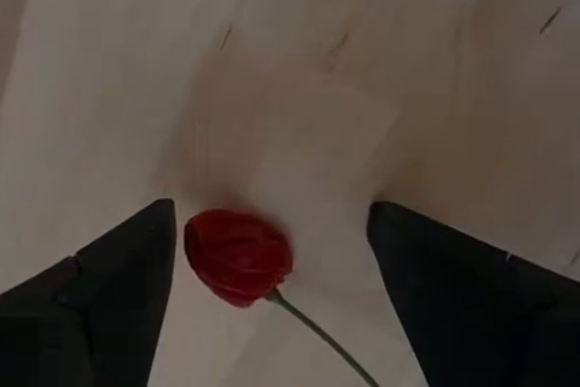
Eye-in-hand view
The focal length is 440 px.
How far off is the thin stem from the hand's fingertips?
1.9 centimeters
